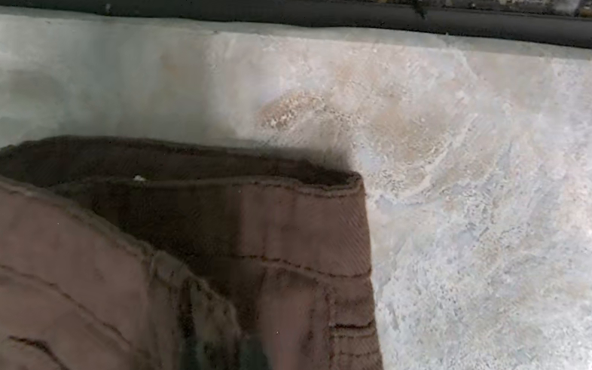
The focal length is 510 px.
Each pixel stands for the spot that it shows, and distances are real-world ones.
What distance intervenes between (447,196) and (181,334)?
0.119 metres

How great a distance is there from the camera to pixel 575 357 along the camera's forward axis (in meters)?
0.209

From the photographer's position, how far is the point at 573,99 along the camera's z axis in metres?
0.181

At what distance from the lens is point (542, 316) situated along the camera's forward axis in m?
0.207

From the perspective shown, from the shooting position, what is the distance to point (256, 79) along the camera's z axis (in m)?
0.198

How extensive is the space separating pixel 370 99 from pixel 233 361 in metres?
0.119

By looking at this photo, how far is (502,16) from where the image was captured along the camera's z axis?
192 millimetres

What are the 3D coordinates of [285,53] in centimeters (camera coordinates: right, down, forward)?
(-0.4, -4.8, 19.2)

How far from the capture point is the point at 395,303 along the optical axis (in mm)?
216

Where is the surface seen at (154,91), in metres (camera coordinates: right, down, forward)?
(-0.060, -0.037, 0.207)

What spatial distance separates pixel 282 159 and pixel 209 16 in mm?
64

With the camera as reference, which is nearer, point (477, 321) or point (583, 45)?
point (583, 45)

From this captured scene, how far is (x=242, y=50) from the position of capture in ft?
0.639

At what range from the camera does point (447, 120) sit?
0.624 ft

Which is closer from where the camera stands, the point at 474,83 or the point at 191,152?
the point at 474,83

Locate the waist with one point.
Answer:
(105, 255)

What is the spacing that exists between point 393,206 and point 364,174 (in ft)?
0.050
